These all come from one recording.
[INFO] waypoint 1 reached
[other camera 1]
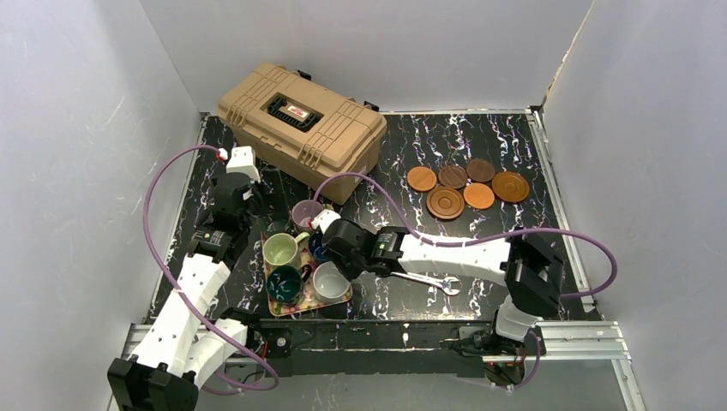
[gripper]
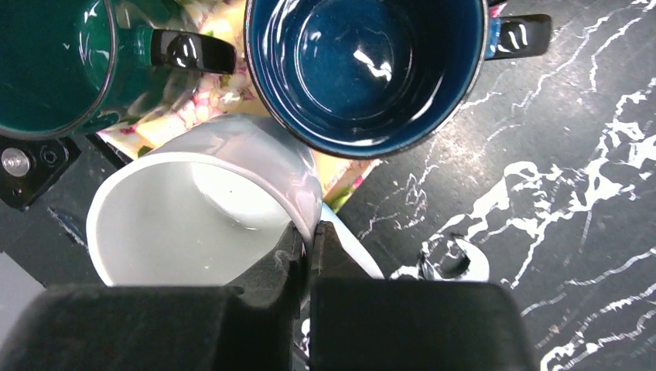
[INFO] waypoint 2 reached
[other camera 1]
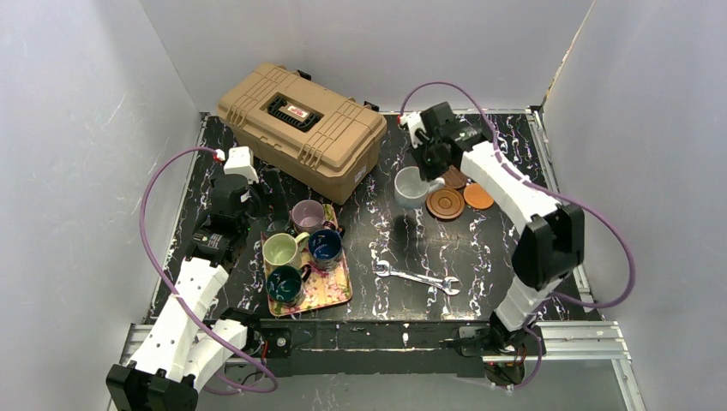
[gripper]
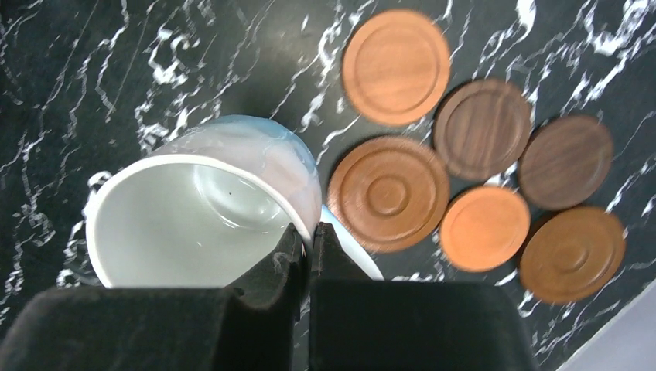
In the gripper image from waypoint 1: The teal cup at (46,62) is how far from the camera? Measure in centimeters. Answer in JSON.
{"result_cm": 17.8}

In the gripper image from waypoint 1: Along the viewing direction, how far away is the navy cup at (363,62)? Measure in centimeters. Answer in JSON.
{"result_cm": 19.6}

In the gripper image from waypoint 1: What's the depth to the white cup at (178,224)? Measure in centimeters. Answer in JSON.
{"result_cm": 16.3}

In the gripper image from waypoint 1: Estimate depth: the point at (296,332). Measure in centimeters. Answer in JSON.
{"result_cm": 8.9}

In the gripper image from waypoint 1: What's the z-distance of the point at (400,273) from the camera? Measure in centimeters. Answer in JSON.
{"result_cm": 24.1}

